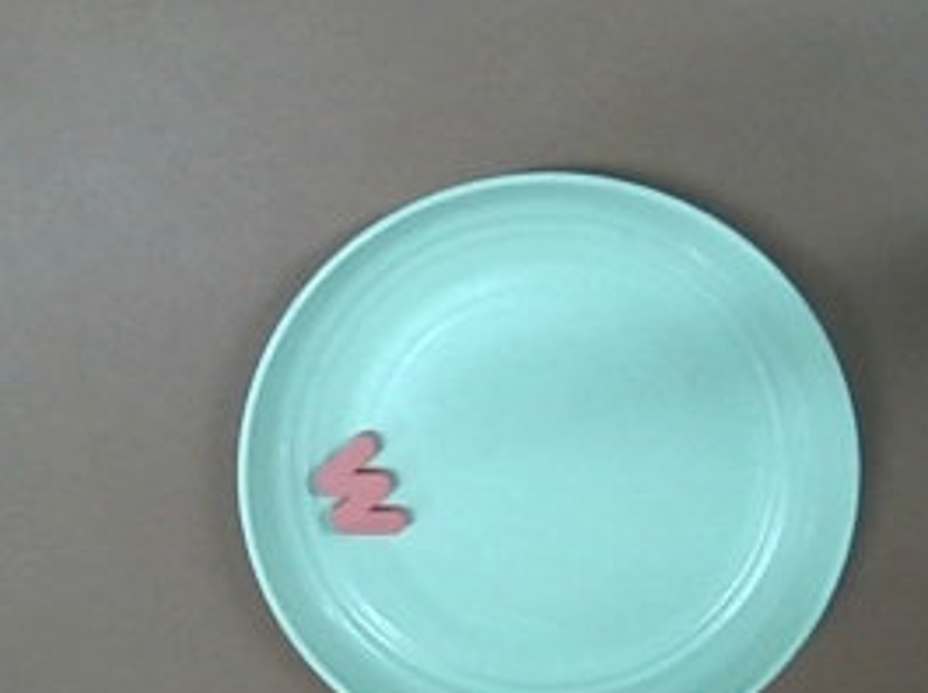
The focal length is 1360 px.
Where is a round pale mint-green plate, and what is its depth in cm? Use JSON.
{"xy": [600, 397], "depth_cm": 45.4}
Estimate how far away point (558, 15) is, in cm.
43.5
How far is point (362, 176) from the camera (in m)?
0.449
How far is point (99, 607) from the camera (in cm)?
48.4
